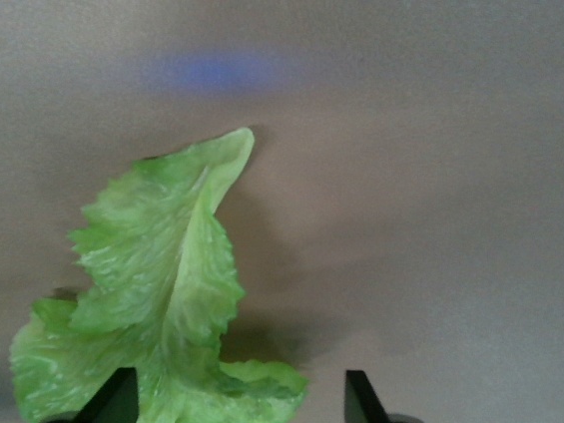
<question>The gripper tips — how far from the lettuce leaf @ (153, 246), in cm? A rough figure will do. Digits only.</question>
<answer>7</answer>
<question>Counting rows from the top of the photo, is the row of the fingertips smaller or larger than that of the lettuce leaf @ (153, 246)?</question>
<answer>larger</answer>
